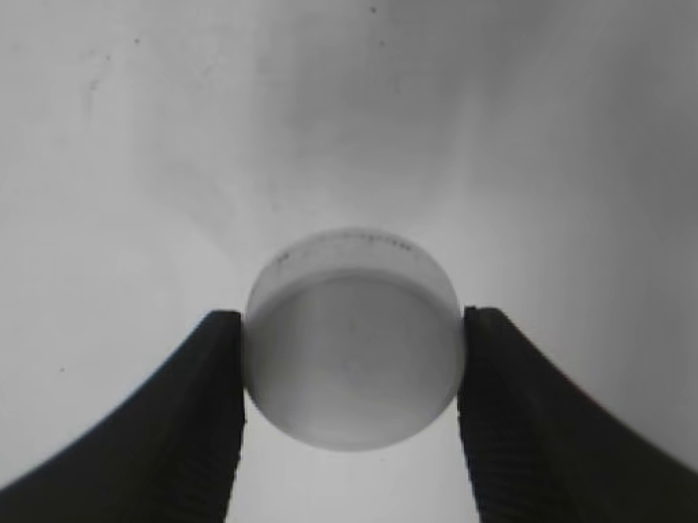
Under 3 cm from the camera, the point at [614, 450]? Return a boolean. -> False
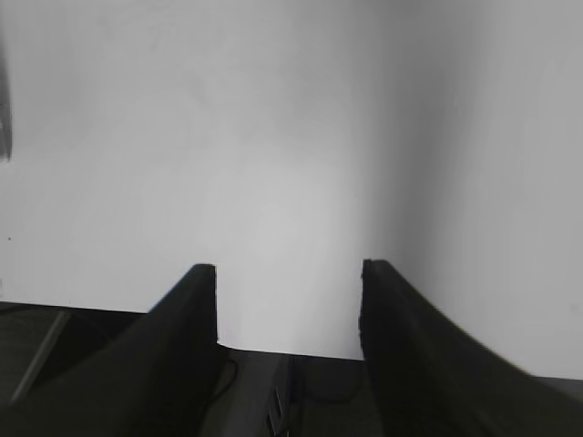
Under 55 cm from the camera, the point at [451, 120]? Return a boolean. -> True
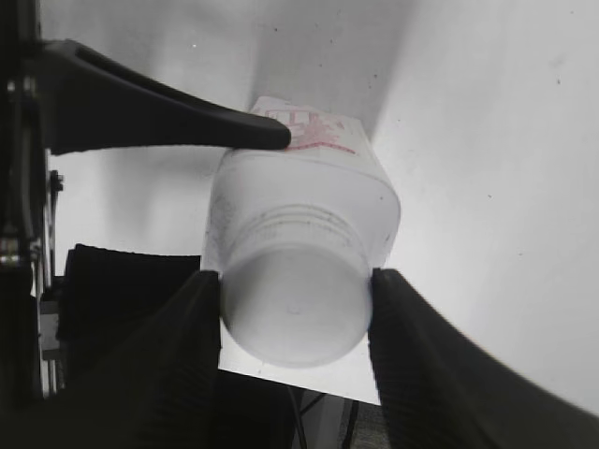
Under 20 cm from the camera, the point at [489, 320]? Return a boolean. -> False
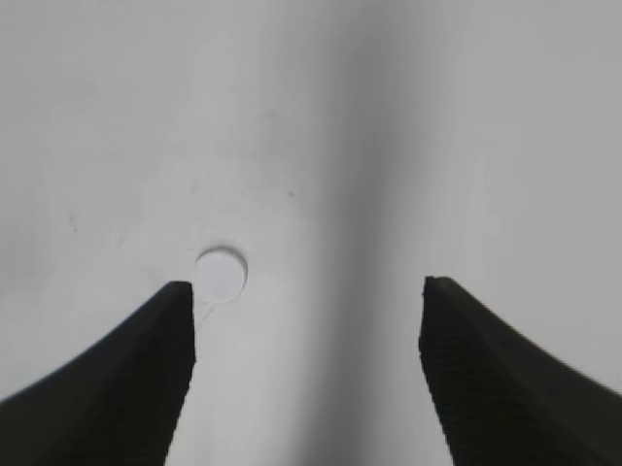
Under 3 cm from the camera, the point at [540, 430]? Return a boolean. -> False
